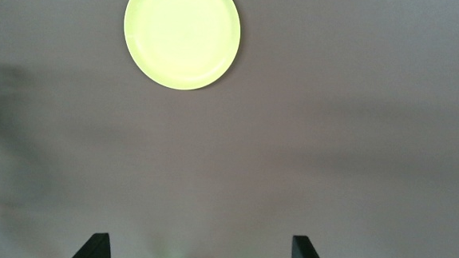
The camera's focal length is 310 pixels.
**Give the straight-line distance between the yellow plate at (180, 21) and the tool tip. Answer in millimetres. Number only.**
407

